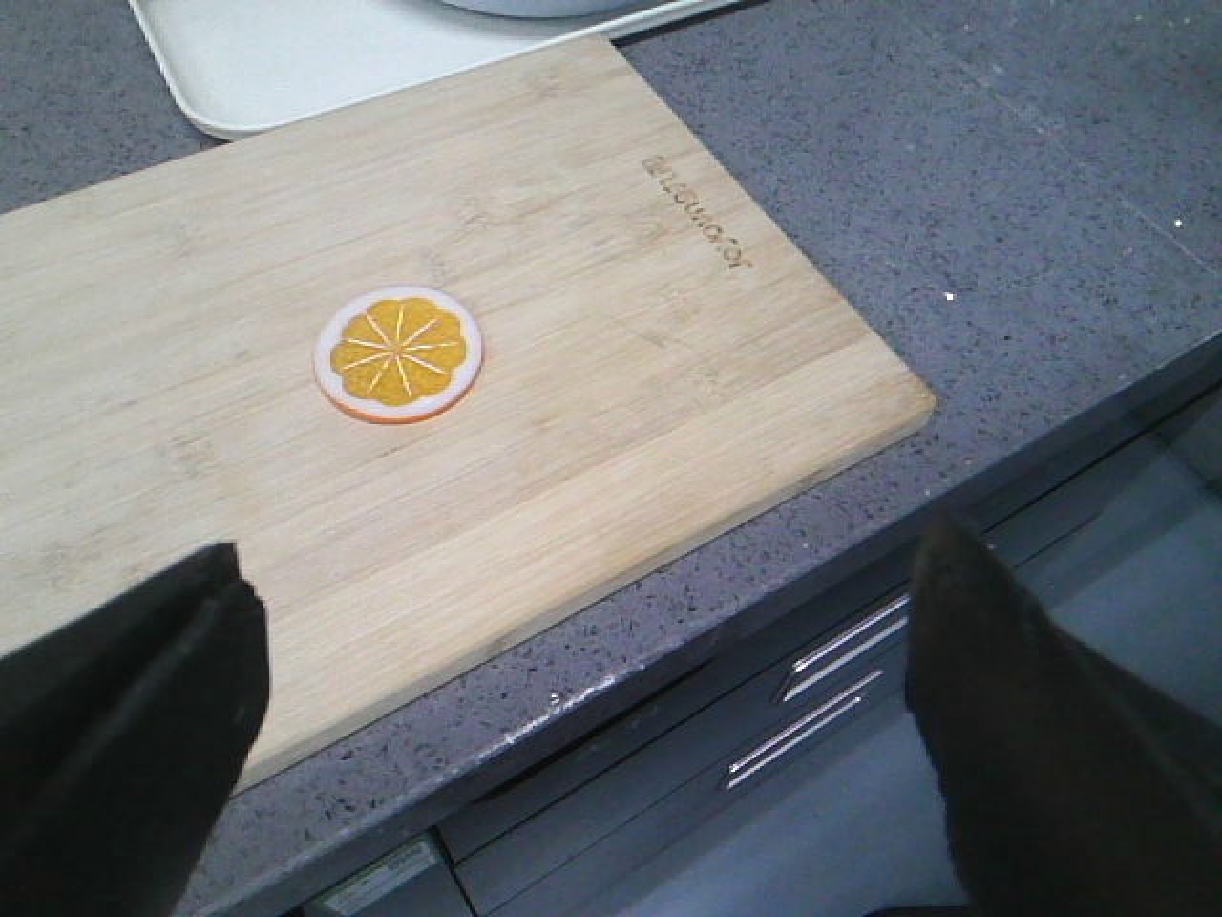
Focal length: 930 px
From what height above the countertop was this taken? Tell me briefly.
The lens's height over the countertop is 27.4 cm.
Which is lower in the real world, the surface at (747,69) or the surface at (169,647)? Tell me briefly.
The one that's lower is the surface at (747,69).
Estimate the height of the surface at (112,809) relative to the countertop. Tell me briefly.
Relative to the countertop, the height of the surface at (112,809) is 19.2 cm.
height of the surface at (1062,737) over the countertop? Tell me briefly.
Measured up from the countertop, the surface at (1062,737) is at 19.4 cm.
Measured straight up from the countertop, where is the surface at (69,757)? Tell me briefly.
Relative to the countertop, the height of the surface at (69,757) is 19.8 cm.
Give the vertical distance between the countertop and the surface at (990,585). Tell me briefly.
The surface at (990,585) is 18.9 cm above the countertop.
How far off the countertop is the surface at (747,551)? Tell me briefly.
Measured up from the countertop, the surface at (747,551) is at 0.0 cm.
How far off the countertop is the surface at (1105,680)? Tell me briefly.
Measured up from the countertop, the surface at (1105,680) is at 19.8 cm.
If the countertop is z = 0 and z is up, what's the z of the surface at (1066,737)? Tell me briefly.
The surface at (1066,737) is 19.4 cm above the countertop.
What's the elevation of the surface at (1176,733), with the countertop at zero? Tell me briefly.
Measured up from the countertop, the surface at (1176,733) is at 20.2 cm.
